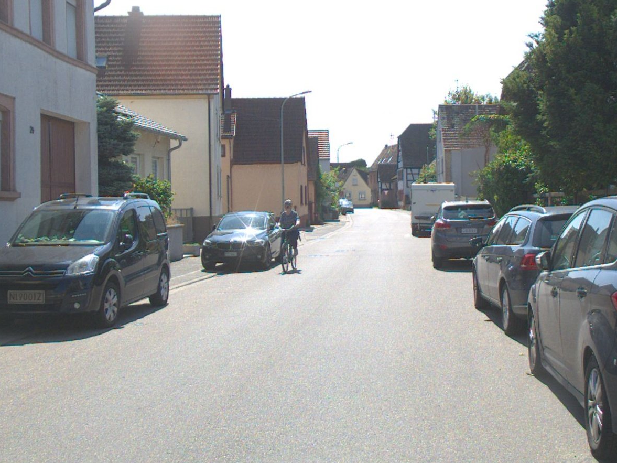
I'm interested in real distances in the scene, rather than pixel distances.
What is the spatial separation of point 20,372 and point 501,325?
5910 millimetres

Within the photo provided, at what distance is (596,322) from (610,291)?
1.08ft

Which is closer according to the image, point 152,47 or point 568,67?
point 568,67

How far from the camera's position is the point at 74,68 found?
709 inches

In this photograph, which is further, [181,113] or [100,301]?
[181,113]

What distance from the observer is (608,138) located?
16.5m

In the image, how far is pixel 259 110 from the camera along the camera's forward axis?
61.0m

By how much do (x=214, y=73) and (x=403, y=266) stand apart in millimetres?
20745

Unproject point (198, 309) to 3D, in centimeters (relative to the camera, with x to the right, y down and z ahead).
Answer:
(-178, 120, 1373)

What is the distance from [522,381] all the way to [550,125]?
11856 mm

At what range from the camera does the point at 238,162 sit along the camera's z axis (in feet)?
191

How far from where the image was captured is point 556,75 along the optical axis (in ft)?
60.4

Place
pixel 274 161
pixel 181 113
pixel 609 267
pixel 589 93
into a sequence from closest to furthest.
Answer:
1. pixel 609 267
2. pixel 589 93
3. pixel 181 113
4. pixel 274 161

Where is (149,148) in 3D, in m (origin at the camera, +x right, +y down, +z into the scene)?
(-5.86, -2.93, 31.23)

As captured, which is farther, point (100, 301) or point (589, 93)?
point (589, 93)

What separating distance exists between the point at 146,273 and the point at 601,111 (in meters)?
9.81

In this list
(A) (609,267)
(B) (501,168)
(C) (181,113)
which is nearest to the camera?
(A) (609,267)

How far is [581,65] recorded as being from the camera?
17.7 meters

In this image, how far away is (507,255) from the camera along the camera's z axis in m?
9.84

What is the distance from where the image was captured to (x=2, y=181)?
592 inches

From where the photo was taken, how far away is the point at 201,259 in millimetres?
26865

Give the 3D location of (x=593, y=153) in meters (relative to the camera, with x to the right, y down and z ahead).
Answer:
(5.91, -1.53, 17.45)

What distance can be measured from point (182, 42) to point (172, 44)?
1.77 ft
